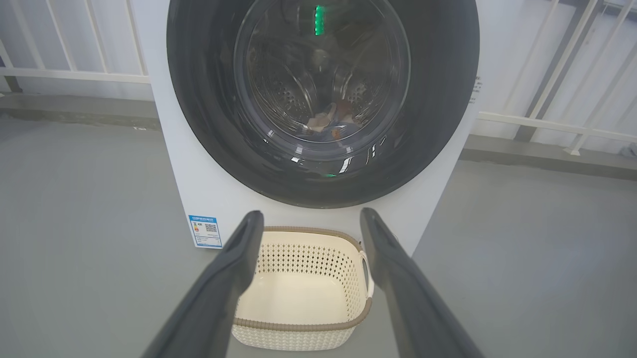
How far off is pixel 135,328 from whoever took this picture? About 18 inches.
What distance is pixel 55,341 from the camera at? About 16 inches.
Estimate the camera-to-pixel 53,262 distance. About 21 inches.
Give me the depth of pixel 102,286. About 20 inches.
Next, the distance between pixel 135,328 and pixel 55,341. About 5 inches.
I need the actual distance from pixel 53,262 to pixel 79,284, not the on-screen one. About 4 inches.
